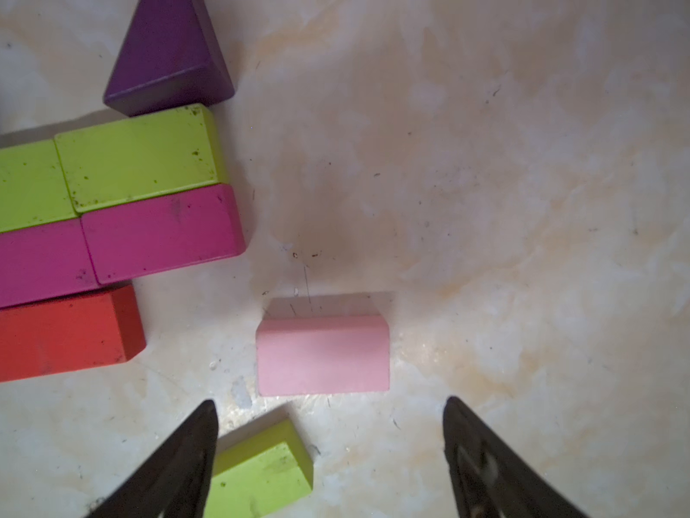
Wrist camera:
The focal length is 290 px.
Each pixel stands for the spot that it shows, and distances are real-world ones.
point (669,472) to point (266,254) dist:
25.2 centimeters
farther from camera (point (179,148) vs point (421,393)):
point (421,393)
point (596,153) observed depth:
14.9 centimeters
